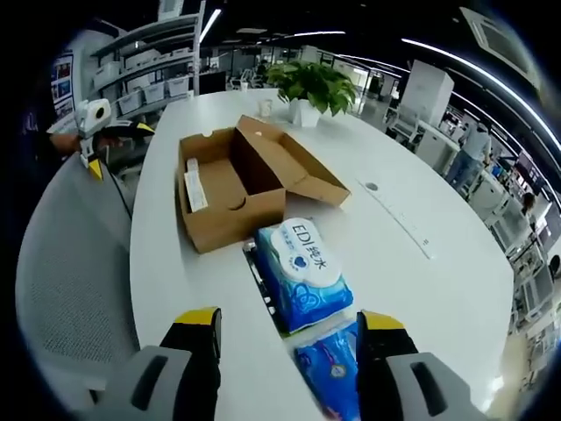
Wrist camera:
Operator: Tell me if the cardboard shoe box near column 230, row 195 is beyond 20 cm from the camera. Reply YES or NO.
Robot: YES.
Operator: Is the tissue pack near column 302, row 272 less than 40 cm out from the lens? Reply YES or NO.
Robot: YES.
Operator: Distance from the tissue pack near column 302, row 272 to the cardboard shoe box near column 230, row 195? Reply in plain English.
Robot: Close to 24.9 cm.
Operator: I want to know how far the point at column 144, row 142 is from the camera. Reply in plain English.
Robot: Estimated at 172.7 cm.
